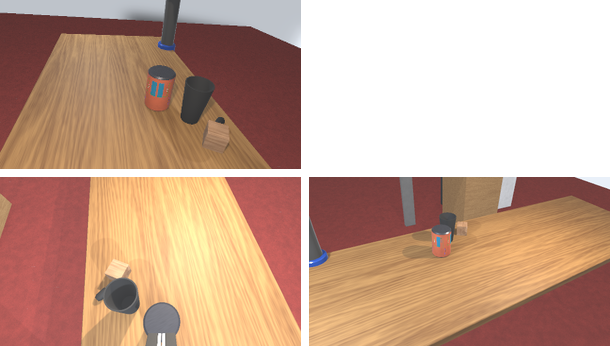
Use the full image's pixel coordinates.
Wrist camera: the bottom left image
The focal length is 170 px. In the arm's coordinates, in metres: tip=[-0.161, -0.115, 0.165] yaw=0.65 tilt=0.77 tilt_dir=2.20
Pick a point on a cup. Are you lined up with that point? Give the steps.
Cup: at (121, 296)
Where the gripper would land if it went straight down: (163, 342)
Error right in the picture: about -0.110 m
Error up in the picture: about 0.105 m
Picture right, in the arm's axes = (cos(yaw), sin(yaw)) = (cos(0.65), sin(0.65)) = (0.796, 0.605)
Picture up, in the arm's axes = (-sin(yaw), cos(yaw)) = (-0.605, 0.796)
Move = error right * picture right + error up * picture up = -0.110 * (0.796, 0.605) + 0.105 * (-0.605, 0.796) = (-0.151, 0.017) m
New position = tip + move = (-0.161, -0.115) + (-0.151, 0.017) = (-0.312, -0.098) m
Distance to move = sqrt((-0.151)^2 + 0.017^2) = 0.152 m
Lined up (within 0.02 m)? 0.152 >= 0.02, so no
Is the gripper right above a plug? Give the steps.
Plug: at (100, 294)
Where the gripper would land if it went straight down: (163, 342)
Error right in the picture: about -0.168 m
Error up in the picture: about 0.110 m
Picture right, in the arm's axes = (cos(yaw), sin(yaw)) = (cos(0.65), sin(0.65)) = (0.796, 0.605)
Picture up, in the arm's axes = (-sin(yaw), cos(yaw)) = (-0.605, 0.796)
Move = error right * picture right + error up * picture up = -0.168 * (0.796, 0.605) + 0.110 * (-0.605, 0.796) = (-0.200, -0.014) m
New position = tip + move = (-0.161, -0.115) + (-0.200, -0.014) = (-0.361, -0.129) m
Distance to move = sqrt((-0.200)^2 + (-0.014)^2) = 0.200 m
Lined up (within 0.02 m)? 0.200 >= 0.02, so no
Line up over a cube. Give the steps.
Cube: at (118, 270)
Where the gripper would land if it went straight down: (163, 342)
Error right in the picture: about -0.124 m
Error up in the picture: about 0.167 m
Picture right, in the arm's axes = (cos(yaw), sin(yaw)) = (cos(0.65), sin(0.65)) = (0.796, 0.605)
Picture up, in the arm's axes = (-sin(yaw), cos(yaw)) = (-0.605, 0.796)
Move = error right * picture right + error up * picture up = -0.124 * (0.796, 0.605) + 0.167 * (-0.605, 0.796) = (-0.200, 0.058) m
New position = tip + move = (-0.161, -0.115) + (-0.200, 0.058) = (-0.361, -0.057) m
Distance to move = sqrt((-0.200)^2 + 0.058^2) = 0.208 m
Lined up already (within 0.02 m)? 0.208 >= 0.02, so no
